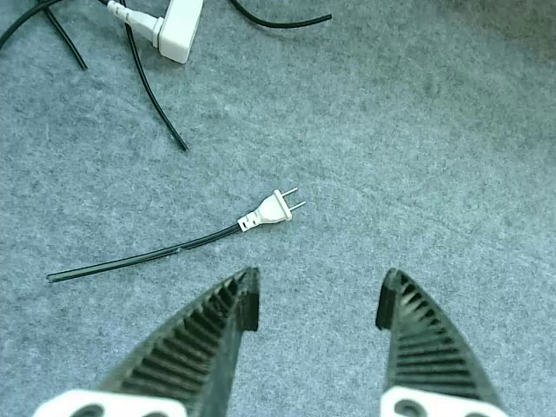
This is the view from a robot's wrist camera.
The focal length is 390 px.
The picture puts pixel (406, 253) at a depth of 326 mm.
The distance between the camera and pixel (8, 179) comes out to 260 mm.
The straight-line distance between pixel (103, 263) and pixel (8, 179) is 86 mm.
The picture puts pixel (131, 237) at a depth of 274 mm.
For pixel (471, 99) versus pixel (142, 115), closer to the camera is pixel (142, 115).
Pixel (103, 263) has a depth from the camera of 256 mm.
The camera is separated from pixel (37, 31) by 275 mm.
